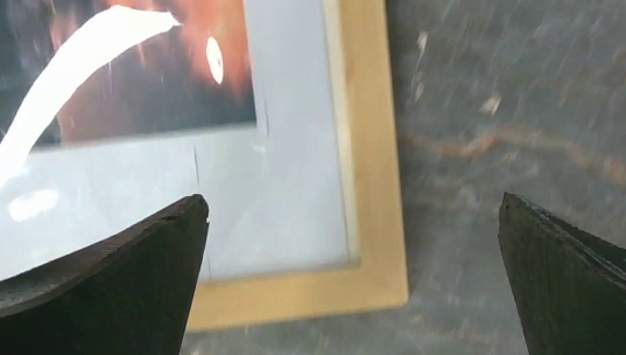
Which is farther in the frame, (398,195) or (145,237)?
(398,195)

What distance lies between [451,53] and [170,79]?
5.46 inches

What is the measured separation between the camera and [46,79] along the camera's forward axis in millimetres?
245

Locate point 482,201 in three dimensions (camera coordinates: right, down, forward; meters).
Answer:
(0.088, 0.012, 0.255)

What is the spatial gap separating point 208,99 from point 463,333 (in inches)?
6.98

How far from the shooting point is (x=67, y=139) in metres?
0.249

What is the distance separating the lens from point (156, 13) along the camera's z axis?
242mm

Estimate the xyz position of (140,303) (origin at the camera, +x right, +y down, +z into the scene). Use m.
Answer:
(-0.036, 0.026, 0.110)

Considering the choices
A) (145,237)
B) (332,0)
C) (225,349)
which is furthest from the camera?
(225,349)

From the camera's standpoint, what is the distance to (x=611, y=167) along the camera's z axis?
25.4 centimetres

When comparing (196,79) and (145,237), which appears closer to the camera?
(145,237)

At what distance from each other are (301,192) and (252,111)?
0.046 m

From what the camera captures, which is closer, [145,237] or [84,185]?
[145,237]

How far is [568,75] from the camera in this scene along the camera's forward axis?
0.248 meters

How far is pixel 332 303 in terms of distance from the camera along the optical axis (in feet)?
0.834

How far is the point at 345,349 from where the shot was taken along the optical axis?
26.4 centimetres

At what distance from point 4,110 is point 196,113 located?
0.089 meters

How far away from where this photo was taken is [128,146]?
0.249m

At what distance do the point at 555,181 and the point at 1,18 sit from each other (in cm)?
28.2

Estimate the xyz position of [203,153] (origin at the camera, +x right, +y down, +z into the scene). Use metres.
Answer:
(-0.053, -0.012, 0.250)

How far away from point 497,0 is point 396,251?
0.136 metres

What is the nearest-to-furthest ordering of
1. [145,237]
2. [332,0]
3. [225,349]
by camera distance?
[145,237] → [332,0] → [225,349]

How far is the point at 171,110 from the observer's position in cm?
24.8
